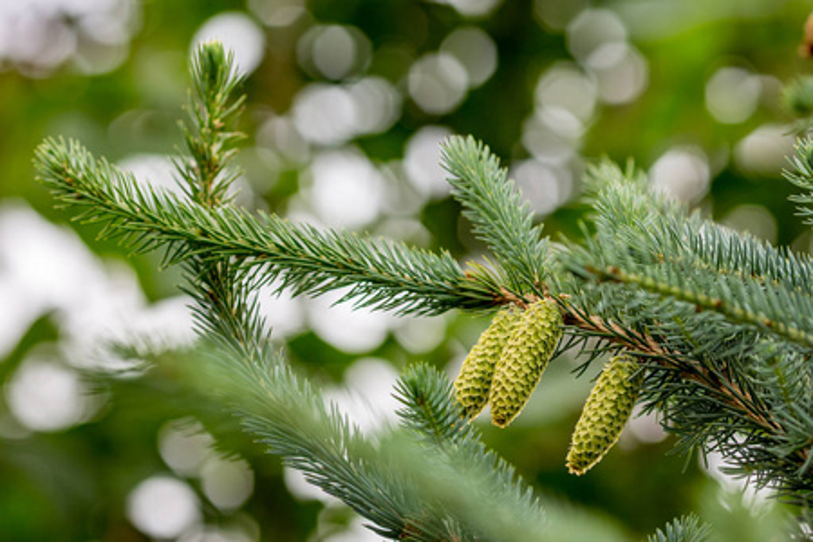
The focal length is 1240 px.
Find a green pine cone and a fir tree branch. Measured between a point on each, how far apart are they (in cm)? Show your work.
Green pine cone: pixel (524, 360), depth ≈ 51.7 cm
Fir tree branch: pixel (264, 241), depth ≈ 55.6 cm
Gap across the image ≈ 12.4 cm
Depth gap = 55.6 - 51.7 = 3.9 cm
Distance = √(gap across the image² + depth gap²) = √(12.4² + 3.9²) = 13.0 cm
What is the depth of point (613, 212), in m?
0.59
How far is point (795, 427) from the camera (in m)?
0.47
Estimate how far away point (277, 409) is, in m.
0.53
